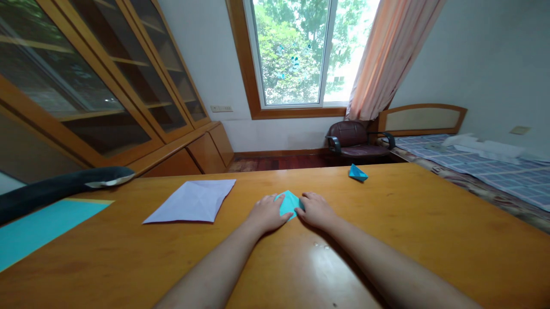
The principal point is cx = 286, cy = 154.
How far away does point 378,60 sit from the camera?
4.085ft

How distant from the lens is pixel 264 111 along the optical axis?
1618 millimetres

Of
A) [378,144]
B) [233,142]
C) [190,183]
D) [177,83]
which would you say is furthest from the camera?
[233,142]

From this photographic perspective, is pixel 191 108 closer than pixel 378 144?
Yes

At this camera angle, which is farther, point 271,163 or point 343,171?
point 271,163

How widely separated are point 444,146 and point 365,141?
2.299 feet

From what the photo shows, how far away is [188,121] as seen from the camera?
1224 mm

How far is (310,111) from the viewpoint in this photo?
1.659 meters

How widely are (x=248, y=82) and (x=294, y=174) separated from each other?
1.441 meters

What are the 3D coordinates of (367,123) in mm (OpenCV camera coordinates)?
(1014, -511, 1680)

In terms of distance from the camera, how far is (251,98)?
1.494 m

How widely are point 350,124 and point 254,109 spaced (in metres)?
1.201

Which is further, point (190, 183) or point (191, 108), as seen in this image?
point (191, 108)

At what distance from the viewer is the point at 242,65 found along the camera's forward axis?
1300 millimetres

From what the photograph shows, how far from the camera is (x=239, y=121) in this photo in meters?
1.710

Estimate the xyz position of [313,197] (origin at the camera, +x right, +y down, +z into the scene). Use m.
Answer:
(0.084, 0.176, 0.413)

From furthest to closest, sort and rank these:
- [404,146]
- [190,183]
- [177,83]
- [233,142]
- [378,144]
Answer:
[233,142] > [378,144] > [404,146] > [177,83] > [190,183]

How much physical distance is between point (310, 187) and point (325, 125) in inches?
60.07

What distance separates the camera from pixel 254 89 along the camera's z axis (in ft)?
4.768

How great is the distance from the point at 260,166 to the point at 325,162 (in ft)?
2.861

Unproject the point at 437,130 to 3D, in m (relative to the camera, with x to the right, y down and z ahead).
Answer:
(1.888, -0.388, 1.672)

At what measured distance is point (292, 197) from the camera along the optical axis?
18.08 inches

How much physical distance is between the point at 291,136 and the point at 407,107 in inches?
56.31
